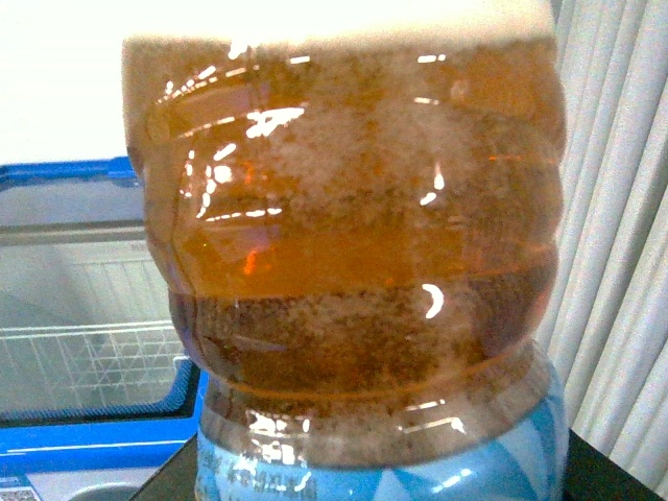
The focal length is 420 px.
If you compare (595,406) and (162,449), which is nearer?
(162,449)

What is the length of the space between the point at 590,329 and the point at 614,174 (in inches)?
6.71

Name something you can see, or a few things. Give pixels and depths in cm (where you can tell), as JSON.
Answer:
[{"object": "pleated curtain", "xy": [616, 231], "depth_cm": 41.1}, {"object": "drink bottle", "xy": [355, 262]}]

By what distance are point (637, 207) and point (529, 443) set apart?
0.411 metres

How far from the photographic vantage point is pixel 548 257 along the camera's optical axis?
4.53 inches

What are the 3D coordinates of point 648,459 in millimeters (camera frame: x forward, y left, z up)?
(412, -314, -204)

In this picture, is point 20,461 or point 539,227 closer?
point 539,227

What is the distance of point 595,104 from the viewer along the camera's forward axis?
0.419 metres

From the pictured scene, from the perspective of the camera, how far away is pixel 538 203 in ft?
0.370

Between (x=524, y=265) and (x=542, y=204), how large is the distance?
2.3 cm

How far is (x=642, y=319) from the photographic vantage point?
0.389 meters

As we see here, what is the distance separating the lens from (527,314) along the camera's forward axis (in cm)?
9.9

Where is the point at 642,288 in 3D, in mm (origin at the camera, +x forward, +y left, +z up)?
(386, -289, -31)

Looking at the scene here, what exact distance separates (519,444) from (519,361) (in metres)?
0.024

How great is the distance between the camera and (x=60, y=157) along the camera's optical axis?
2.768 ft

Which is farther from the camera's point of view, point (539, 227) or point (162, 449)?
point (162, 449)

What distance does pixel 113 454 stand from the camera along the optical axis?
0.332m

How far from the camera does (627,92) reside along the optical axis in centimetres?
37.7
